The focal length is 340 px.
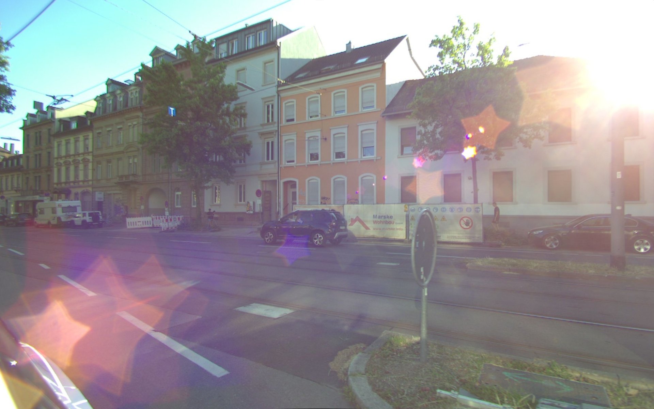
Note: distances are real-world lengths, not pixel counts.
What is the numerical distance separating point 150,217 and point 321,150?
23.4m

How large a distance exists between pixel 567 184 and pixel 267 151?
2242cm

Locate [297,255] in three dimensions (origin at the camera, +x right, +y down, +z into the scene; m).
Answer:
(-0.86, 1.79, 11.95)

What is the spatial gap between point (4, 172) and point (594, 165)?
78.1 metres

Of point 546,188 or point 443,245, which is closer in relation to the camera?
point 443,245

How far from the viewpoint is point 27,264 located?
33.0 feet

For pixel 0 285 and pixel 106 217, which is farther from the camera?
pixel 106 217

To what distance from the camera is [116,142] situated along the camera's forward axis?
4080cm

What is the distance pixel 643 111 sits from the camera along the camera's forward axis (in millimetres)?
17064

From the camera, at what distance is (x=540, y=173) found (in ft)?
63.0

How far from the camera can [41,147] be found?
51302 millimetres

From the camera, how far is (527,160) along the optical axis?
19495mm

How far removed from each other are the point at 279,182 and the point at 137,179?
1972cm

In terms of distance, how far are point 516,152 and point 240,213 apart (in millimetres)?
21890

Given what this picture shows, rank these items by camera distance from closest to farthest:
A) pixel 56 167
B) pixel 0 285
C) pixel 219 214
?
pixel 0 285, pixel 219 214, pixel 56 167

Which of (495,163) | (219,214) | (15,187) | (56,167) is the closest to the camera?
(495,163)

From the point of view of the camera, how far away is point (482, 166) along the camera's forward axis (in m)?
20.7

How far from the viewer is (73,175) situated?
46.2 metres

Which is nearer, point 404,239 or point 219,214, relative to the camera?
point 404,239

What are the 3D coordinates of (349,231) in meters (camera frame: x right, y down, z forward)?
(1.17, 1.14, 14.17)

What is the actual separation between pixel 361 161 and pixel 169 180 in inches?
859

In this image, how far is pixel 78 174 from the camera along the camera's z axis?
4534cm

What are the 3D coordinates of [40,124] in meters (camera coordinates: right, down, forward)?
(-41.81, -11.42, 50.49)
